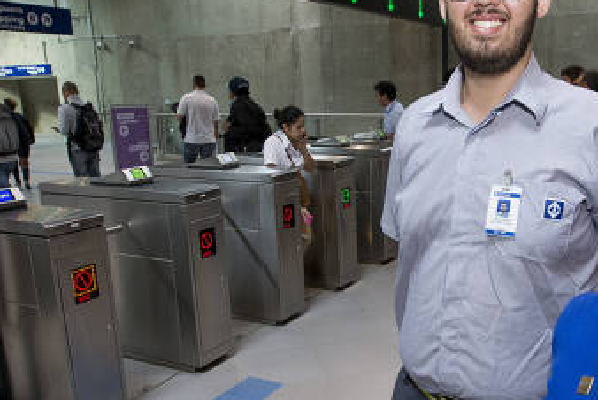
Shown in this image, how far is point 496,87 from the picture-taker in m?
1.19

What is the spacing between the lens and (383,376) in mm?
3457

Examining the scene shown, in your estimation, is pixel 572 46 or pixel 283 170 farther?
pixel 572 46

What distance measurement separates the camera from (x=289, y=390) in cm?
339

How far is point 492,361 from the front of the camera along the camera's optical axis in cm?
112

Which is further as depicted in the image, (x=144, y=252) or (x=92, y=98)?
(x=92, y=98)

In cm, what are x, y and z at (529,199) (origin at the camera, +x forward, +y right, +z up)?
(112, 43, 0)

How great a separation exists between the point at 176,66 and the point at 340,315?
1057cm

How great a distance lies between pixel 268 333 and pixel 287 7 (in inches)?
347

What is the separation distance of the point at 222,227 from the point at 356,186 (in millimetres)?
2383

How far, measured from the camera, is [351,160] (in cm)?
521

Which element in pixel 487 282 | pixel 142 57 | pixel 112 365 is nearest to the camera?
pixel 487 282

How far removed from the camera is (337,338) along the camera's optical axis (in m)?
4.06

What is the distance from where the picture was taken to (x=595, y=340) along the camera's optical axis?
83 centimetres

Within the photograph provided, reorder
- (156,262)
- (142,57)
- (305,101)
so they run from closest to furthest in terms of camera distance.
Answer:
(156,262), (305,101), (142,57)

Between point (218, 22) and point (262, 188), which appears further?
point (218, 22)

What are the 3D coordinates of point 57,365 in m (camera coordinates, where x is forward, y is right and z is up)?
(3.05, -1.06, -0.75)

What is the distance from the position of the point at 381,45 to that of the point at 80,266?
847 cm

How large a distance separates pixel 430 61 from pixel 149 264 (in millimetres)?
7977

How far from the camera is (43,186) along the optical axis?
157 inches

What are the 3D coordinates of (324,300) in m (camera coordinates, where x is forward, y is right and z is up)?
(4.89, 0.22, -0.78)

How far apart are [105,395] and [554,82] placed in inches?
105

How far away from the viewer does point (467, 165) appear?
1.20 metres
